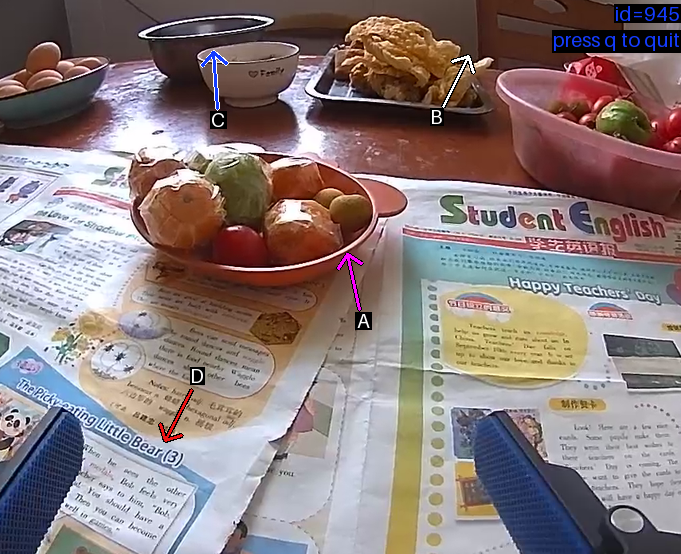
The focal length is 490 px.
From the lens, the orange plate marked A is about 0.26 metres away.
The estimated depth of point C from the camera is 0.52 metres.
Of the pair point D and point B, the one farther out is point B.
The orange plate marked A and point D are 0.13 metres apart.
